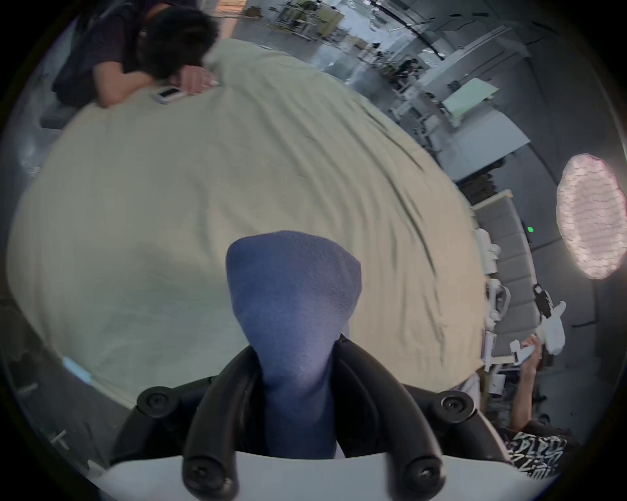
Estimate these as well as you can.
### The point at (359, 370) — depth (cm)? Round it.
7 cm

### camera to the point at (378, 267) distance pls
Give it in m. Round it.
0.35 m

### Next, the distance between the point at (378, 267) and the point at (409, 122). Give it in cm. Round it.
416 cm

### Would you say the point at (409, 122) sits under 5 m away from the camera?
Yes

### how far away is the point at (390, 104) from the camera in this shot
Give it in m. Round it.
2.80 m

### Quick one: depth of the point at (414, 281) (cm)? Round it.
39 cm

